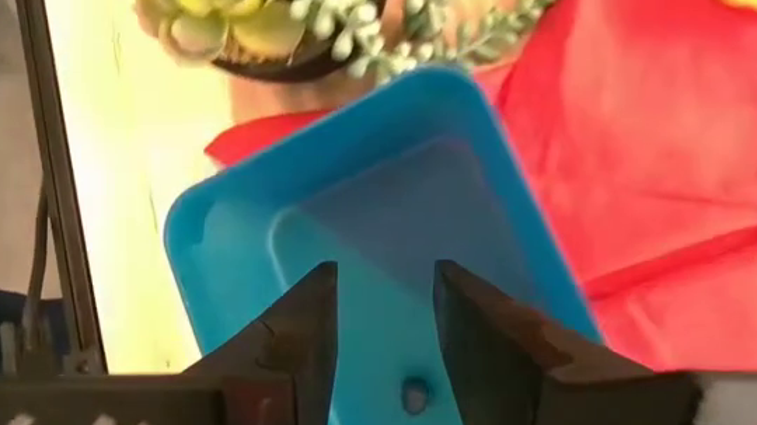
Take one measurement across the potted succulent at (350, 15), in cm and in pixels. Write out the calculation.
Actual span: about 16.7 cm
Endpoints: (139, 15), (540, 15)
Span in the image = 540 - 139 = 401 px
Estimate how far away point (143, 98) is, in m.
0.263
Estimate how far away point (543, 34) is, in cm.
19.8
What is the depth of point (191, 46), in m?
0.170
